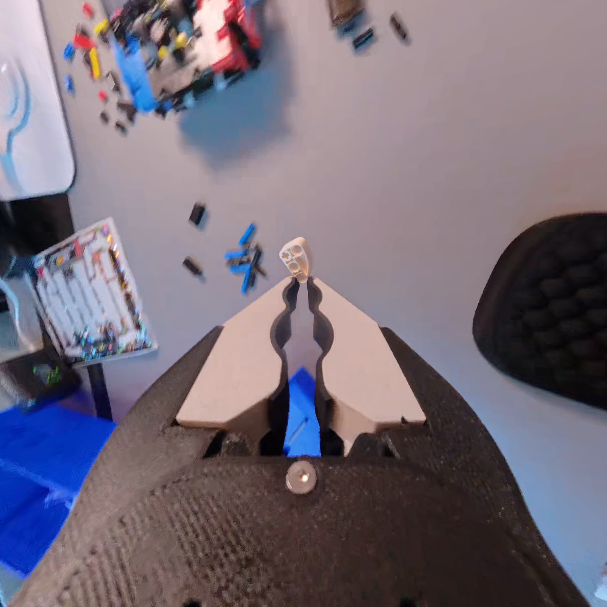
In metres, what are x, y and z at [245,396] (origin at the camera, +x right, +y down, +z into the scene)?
(-0.016, 0.026, 0.070)

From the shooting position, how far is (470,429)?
0.063 m

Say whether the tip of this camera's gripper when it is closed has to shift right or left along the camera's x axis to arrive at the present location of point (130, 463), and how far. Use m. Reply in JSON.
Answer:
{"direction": "left", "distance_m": 0.038}

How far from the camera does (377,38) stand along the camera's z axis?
0.610ft

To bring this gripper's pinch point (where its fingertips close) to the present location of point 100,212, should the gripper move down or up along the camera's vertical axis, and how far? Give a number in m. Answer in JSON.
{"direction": "up", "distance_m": 0.093}

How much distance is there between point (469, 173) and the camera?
7.41 inches

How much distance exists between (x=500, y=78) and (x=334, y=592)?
26.8 cm

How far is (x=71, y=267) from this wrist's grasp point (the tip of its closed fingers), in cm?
35.4

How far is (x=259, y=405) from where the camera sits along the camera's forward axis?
6.8 cm

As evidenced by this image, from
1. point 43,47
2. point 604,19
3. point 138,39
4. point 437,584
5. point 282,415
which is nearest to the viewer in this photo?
point 437,584

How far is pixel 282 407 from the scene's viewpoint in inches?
2.97

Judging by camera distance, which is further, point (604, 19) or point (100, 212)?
point (100, 212)

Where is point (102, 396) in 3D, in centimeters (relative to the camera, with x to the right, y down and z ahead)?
(-30.0, 14.0, 38.1)

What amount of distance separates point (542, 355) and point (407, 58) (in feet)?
0.770

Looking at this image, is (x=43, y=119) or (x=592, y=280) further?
(x=43, y=119)

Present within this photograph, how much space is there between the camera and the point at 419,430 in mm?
63

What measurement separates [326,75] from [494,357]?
257 mm

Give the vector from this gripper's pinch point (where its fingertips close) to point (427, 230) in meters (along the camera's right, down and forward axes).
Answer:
(0.100, -0.044, 0.052)

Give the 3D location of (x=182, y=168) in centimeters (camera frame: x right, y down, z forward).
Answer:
(-12.2, -13.6, 25.7)

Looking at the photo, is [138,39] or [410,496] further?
[138,39]

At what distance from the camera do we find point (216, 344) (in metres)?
0.088

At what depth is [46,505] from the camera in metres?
0.448

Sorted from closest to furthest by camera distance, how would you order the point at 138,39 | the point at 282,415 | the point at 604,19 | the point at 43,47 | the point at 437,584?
the point at 437,584 → the point at 282,415 → the point at 604,19 → the point at 138,39 → the point at 43,47

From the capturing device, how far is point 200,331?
0.977 feet

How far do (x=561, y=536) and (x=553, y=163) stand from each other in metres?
0.313

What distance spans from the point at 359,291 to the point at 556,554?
0.977 ft

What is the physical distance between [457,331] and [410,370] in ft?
0.550
